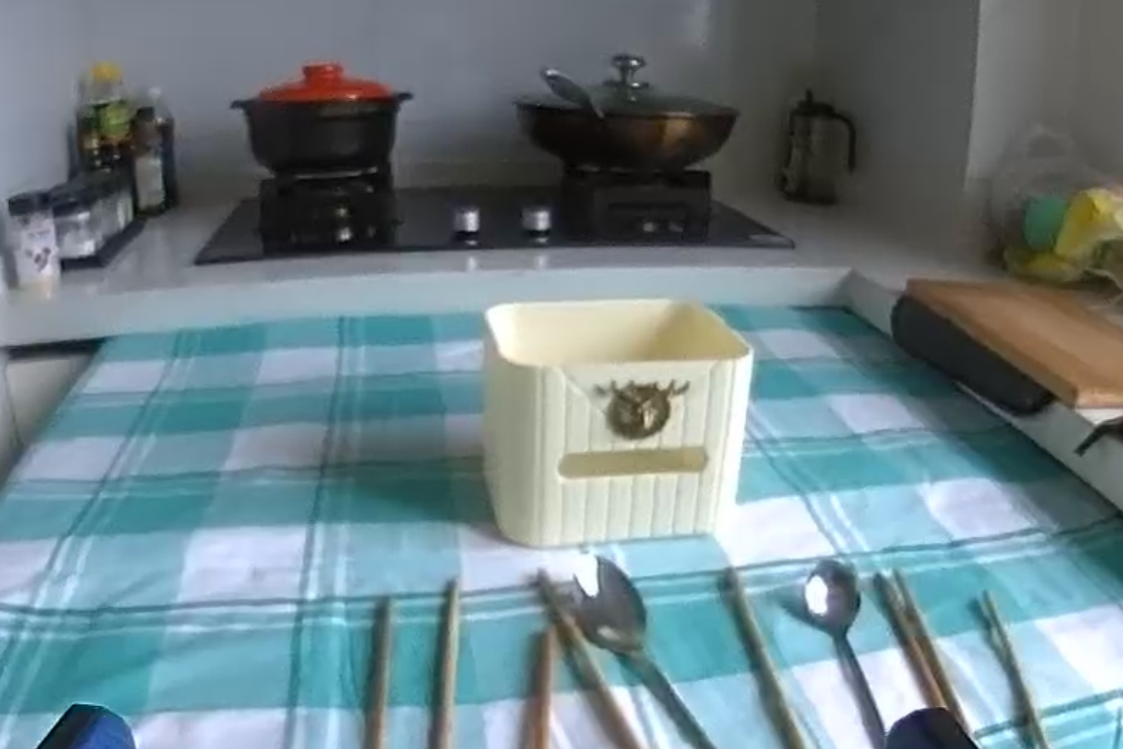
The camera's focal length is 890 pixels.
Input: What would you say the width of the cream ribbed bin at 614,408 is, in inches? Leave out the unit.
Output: 6.5
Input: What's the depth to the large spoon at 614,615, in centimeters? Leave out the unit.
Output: 48.9
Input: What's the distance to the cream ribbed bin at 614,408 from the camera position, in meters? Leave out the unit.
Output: 0.534
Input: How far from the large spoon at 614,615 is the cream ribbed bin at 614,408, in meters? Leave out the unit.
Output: 0.126
